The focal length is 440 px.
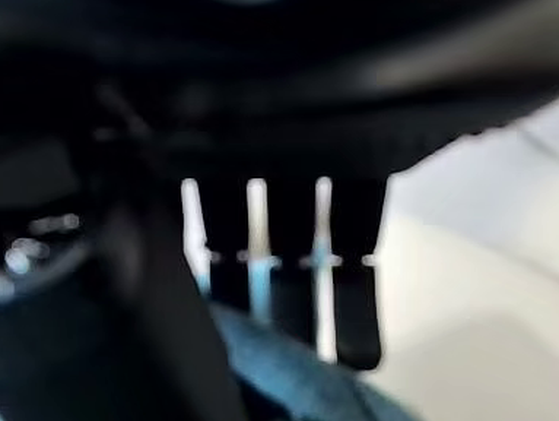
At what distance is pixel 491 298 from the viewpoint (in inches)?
12.13

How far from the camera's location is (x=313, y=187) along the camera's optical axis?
13.7 centimetres

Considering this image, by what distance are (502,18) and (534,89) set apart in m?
0.016

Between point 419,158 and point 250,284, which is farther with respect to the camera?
point 250,284

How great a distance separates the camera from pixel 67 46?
0.164 feet

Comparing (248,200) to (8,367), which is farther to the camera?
(248,200)

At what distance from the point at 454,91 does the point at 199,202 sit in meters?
0.083

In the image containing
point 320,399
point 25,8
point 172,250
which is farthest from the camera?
point 320,399

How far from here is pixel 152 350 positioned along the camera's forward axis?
63 millimetres

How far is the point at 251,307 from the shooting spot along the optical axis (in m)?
0.139

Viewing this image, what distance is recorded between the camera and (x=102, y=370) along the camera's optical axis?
61 millimetres

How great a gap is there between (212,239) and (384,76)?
92mm

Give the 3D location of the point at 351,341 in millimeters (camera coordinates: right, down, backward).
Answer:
(22, 40, -129)

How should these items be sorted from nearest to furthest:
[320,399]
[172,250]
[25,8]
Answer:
[25,8]
[172,250]
[320,399]

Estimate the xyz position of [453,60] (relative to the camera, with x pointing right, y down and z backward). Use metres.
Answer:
(0.020, -0.017, -0.054)

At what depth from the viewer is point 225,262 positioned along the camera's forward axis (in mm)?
141

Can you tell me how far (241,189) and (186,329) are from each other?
2.45 inches

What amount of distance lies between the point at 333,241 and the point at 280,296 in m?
0.024

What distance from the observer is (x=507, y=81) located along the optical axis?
2.34 inches

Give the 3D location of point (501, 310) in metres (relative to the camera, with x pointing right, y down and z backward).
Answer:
(0.155, 0.070, -0.300)

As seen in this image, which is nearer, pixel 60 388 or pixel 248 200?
pixel 60 388

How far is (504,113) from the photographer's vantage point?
2.57 inches
